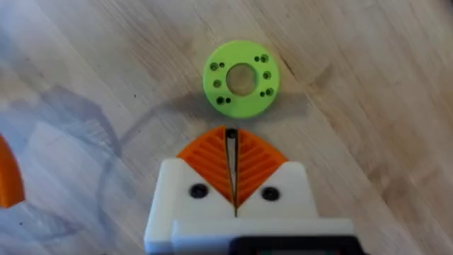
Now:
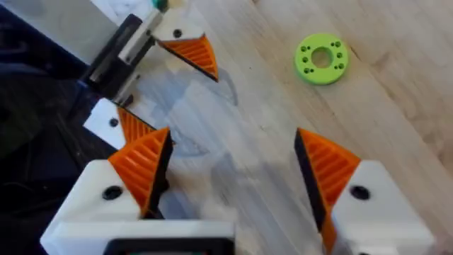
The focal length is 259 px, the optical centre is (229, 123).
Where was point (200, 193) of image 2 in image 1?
out of view
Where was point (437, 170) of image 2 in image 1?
[381, 212]
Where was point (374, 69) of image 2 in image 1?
[314, 90]
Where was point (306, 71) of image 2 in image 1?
[219, 100]
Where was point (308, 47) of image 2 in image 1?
[222, 64]
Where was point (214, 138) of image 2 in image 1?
[91, 207]
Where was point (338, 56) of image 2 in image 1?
[265, 76]
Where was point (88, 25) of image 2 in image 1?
out of view
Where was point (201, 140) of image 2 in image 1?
[69, 213]
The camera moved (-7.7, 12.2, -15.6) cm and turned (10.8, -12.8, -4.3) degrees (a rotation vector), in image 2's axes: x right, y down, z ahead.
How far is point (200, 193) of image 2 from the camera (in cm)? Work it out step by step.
Match in image 1: out of view, so can't triangulate
Depth ≈ 46.6 cm
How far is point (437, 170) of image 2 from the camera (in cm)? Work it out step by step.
Match in image 1: (381, 212)
Lens distortion: small
With the camera's turn undone = (381, 212) rotated by (-10.8, 12.8, 4.3) degrees = (484, 314)
Disparity in y = 314 - 170 = 144 px
Pixels from centre = 314 - 123 = 191 px
Depth = (focal length * move down - pixels from centre * move ahead) / disparity = (259 * 12.2 - 191 * (-15.6)) / 144 = (3159.8 - (-2979.6)) / 144 = 6139.4 / 144 = 42.6 cm
